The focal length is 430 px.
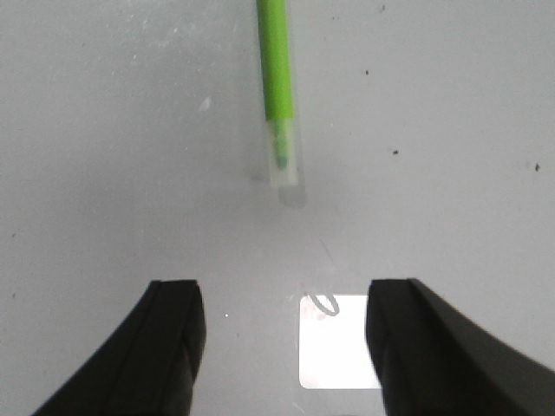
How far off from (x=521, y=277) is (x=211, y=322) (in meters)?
0.179

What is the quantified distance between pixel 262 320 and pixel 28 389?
0.439 ft

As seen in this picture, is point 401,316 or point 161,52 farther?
point 161,52

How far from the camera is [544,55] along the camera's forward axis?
25.4 centimetres

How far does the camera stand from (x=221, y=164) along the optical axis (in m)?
0.245

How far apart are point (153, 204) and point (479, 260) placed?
0.620 ft

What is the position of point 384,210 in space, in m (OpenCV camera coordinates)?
(0.063, 0.007, 0.247)

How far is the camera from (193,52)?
0.248 m

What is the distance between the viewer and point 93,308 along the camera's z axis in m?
0.239

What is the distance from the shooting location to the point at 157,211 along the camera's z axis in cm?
24.3

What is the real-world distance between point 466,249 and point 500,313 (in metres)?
0.041

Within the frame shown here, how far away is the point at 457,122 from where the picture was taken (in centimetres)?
25.1

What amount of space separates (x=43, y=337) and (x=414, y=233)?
21.6cm

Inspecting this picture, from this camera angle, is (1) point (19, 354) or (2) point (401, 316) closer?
(2) point (401, 316)

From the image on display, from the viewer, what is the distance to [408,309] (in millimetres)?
97

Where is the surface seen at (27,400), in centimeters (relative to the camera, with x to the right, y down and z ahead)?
(-13.6, 11.2, 23.6)

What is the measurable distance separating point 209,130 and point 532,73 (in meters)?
0.192

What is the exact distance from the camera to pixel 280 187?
0.246 metres

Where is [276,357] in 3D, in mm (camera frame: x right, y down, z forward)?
(1, 90, 241)

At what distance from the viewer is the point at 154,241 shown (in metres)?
0.242
